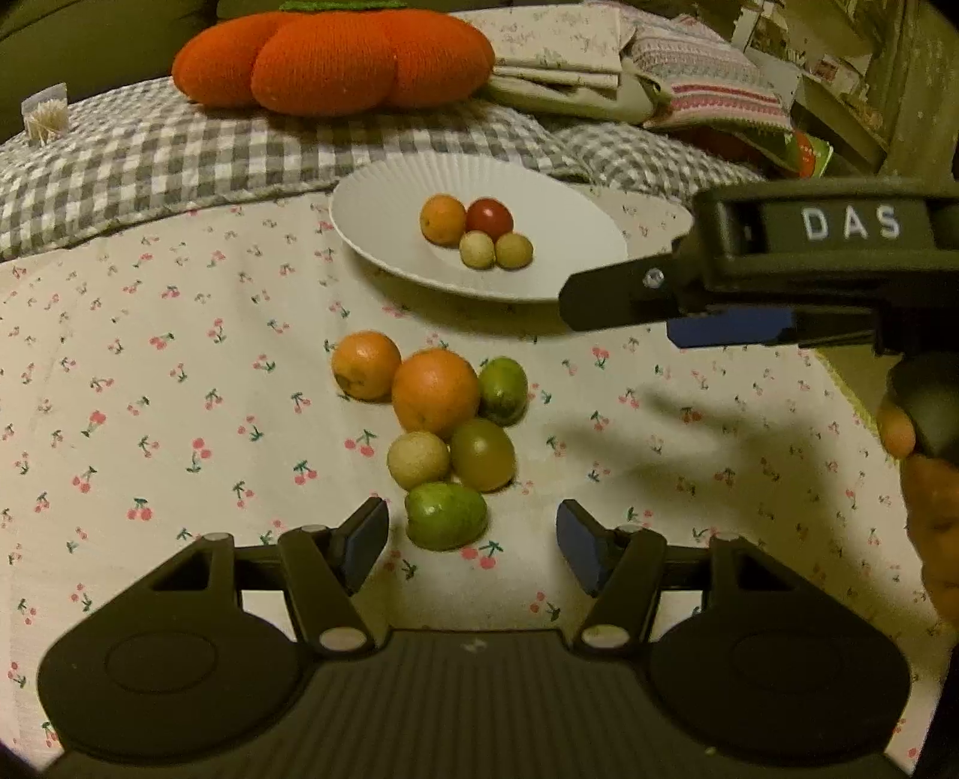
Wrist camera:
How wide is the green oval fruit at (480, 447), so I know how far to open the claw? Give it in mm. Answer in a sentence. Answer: The green oval fruit at (480, 447) has a width of 28 mm.
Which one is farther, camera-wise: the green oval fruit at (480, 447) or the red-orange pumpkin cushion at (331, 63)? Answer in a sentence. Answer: Between the green oval fruit at (480, 447) and the red-orange pumpkin cushion at (331, 63), the one lying at greater depth is the red-orange pumpkin cushion.
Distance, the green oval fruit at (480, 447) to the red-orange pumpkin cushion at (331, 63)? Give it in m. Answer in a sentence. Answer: The estimated distance from the red-orange pumpkin cushion at (331, 63) to the green oval fruit at (480, 447) is 0.337 m.
